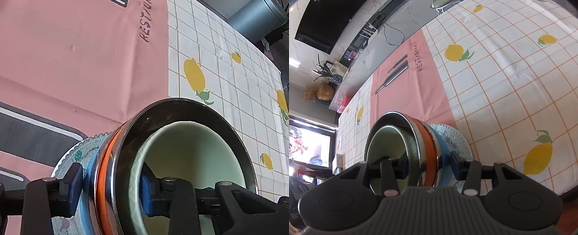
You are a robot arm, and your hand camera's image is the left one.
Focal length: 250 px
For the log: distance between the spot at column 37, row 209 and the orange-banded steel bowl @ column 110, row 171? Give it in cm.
4.5 cm
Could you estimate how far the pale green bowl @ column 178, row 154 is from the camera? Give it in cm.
17.3 cm
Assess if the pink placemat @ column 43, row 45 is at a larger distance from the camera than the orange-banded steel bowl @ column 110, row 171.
Yes
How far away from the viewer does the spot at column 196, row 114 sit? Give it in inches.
6.5 in
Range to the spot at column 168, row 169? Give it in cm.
17.6 cm
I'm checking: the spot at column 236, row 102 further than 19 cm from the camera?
Yes
